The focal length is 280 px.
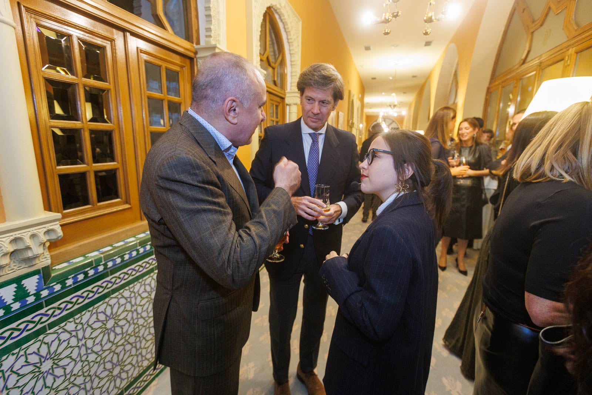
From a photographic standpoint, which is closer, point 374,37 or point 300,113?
point 300,113

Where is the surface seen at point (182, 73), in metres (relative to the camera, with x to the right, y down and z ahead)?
(-0.87, -0.95, 2.11)

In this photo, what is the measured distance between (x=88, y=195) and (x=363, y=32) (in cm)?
764

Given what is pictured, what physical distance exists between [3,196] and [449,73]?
34.9ft

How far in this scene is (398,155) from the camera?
39.8 inches

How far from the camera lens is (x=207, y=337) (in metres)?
0.94

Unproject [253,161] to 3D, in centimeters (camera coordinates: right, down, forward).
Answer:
(-26, -22, 168)

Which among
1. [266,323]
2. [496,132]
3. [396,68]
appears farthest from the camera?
[396,68]

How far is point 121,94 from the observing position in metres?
1.64

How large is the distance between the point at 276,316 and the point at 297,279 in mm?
257

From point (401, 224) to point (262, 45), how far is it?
3.29m

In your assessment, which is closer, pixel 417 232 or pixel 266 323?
pixel 417 232

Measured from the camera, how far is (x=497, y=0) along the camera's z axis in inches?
194

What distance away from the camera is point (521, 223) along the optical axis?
3.17 ft

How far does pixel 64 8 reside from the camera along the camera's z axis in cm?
132

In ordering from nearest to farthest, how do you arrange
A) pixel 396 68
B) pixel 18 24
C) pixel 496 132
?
pixel 18 24, pixel 496 132, pixel 396 68

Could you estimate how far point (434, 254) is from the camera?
0.99 meters

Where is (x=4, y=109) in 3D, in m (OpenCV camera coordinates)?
(-1.07, -0.32, 1.01)

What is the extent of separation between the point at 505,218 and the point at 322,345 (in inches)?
67.4

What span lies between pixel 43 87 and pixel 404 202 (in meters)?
1.63

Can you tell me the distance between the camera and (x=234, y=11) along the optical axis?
2467 mm

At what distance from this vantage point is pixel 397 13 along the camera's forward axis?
13.5 ft

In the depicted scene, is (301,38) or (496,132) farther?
(496,132)
